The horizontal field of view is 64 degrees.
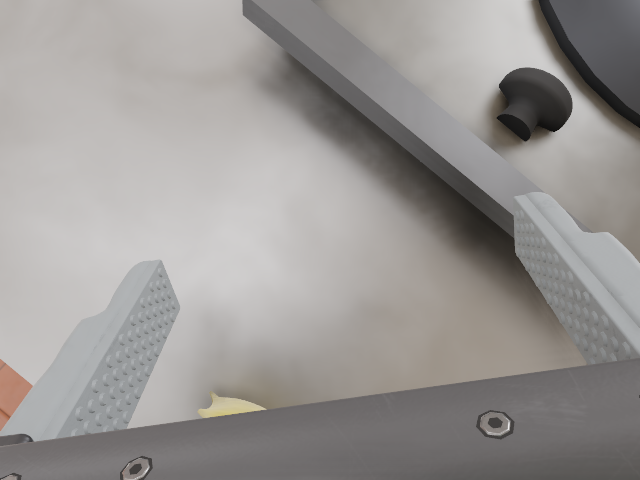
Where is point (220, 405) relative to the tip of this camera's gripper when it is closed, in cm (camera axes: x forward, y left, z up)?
(5.2, 4.7, -6.5)

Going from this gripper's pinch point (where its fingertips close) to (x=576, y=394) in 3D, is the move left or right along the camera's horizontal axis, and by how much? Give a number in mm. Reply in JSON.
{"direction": "right", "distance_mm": 29}

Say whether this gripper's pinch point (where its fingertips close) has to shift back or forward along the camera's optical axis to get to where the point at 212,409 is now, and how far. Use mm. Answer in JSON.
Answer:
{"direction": "forward", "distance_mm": 41}

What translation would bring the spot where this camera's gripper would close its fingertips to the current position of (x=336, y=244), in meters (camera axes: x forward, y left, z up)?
(0.116, -0.004, 0.002)

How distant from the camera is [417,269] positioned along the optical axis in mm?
285

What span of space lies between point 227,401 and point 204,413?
1.16 inches

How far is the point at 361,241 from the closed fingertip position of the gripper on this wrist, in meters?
0.120

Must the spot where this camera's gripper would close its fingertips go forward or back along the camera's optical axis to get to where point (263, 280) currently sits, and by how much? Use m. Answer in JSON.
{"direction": "forward", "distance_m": 0.107}

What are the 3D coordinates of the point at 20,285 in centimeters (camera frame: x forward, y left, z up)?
(25.5, 14.9, -2.3)

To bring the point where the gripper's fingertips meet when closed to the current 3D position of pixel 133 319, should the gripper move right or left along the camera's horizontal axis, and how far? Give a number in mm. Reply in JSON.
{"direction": "left", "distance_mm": 56}

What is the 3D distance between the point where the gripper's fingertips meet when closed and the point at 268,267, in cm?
11.4

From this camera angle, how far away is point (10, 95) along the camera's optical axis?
0.271m

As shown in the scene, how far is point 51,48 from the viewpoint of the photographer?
0.278 metres

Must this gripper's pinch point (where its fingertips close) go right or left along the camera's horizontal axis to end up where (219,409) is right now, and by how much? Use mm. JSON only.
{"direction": "left", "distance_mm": 46}

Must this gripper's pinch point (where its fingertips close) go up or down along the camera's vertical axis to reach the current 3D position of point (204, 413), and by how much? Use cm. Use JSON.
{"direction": "down", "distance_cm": 6.2}

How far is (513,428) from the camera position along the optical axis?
67mm

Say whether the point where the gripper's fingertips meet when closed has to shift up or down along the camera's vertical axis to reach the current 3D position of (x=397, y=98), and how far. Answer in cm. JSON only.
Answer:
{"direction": "up", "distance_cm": 7.3}

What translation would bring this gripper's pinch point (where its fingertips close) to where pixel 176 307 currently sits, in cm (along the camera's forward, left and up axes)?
(0.7, 5.3, -1.8)
